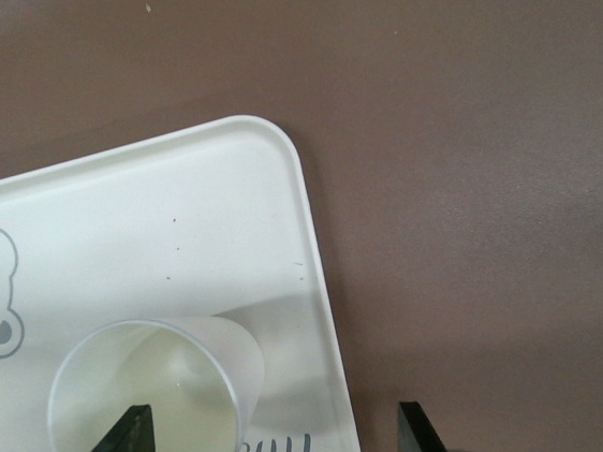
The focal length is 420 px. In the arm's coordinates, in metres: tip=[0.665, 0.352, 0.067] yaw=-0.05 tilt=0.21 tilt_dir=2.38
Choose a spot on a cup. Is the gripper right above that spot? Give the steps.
Cup: pixel (194, 367)
Spot straight below the gripper: (301, 370)
Offset right in the image ~ -0.062 m
Offset up in the image ~ 0.001 m
Image right, in the arm's axes = (cos(yaw), sin(yaw)) = (cos(-0.05), sin(-0.05)) = (0.999, -0.050)
Image up, in the arm's axes = (-sin(yaw), cos(yaw)) = (0.050, 0.999)
Move = offset right * image right + offset up * image up = -0.062 * (0.999, -0.050) + 0.001 * (0.050, 0.999) = (-0.062, 0.004) m
Target = tip + move = (0.665, 0.352) + (-0.062, 0.004) = (0.603, 0.356) m
Length of the move = sqrt((-0.062)**2 + 0.004**2) = 0.062 m
Lined up (within 0.02 m)? 0.062 >= 0.02, so no
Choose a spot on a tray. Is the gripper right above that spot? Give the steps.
Tray: pixel (185, 222)
Spot straight below the gripper: (301, 370)
Offset right in the image ~ -0.066 m
Offset up in the image ~ 0.084 m
Image right, in the arm's axes = (cos(yaw), sin(yaw)) = (cos(-0.05), sin(-0.05)) = (0.999, -0.050)
Image up, in the arm's axes = (-sin(yaw), cos(yaw)) = (0.050, 0.999)
Move = offset right * image right + offset up * image up = -0.066 * (0.999, -0.050) + 0.084 * (0.050, 0.999) = (-0.062, 0.087) m
Target = tip + move = (0.665, 0.352) + (-0.062, 0.087) = (0.603, 0.439) m
Length of the move = sqrt((-0.062)**2 + 0.087**2) = 0.107 m
Lined up (within 0.02 m)? 0.107 >= 0.02, so no
